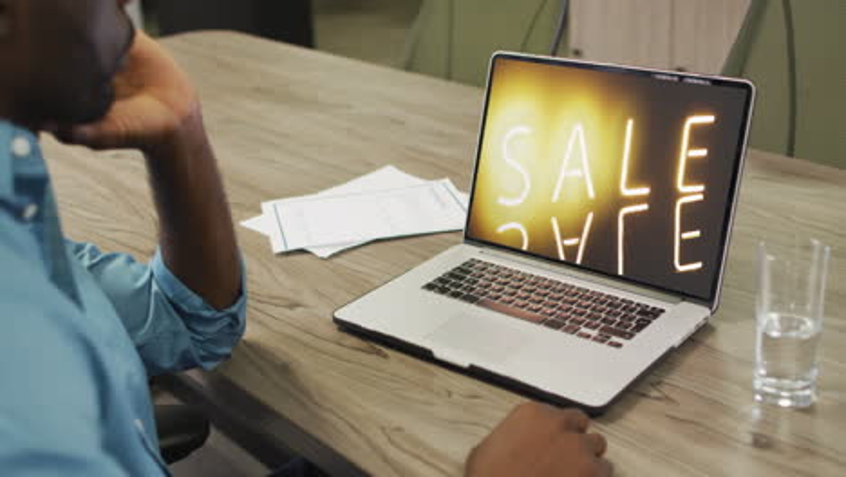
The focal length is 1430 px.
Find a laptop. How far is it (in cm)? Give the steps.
Position in the image: (577, 230)
Endpoints: (454, 367), (722, 78)
Apparent span = sqrt((722 - 454)^2 + (367 - 78)^2) = 394 px
True span ≈ 41.4 cm
Distance from the camera = focal length * true span / apparent span = 1430 * 41.4 / 394 = 150.3 cm
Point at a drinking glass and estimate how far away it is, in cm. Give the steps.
Position in the image: (789, 320)
Endpoints: (783, 405), (794, 241)
Apparent span = sqrt((794 - 783)^2 + (405 - 241)^2) = 164 px
True span ≈ 15.7 cm
Distance from the camera = focal length * true span / apparent span = 1430 * 15.7 / 164 = 136.9 cm
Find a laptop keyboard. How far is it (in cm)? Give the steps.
Position in the image: (546, 302)
Endpoints: (425, 284), (648, 326)
Apparent span = sqrt((648 - 425)^2 + (326 - 284)^2) = 227 px
True span ≈ 23.6 cm
Distance from the camera = focal length * true span / apparent span = 1430 * 23.6 / 227 = 148.7 cm
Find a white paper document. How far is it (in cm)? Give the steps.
Position in the image: (351, 188)
Endpoints: (244, 226), (452, 185)
Apparent span = sqrt((452 - 244)^2 + (226 - 185)^2) = 212 px
True span ≈ 27.9 cm
Distance from the camera = focal length * true span / apparent span = 1430 * 27.9 / 212 = 188.2 cm
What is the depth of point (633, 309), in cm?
146.6
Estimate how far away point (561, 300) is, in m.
1.492
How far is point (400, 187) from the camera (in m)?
1.863
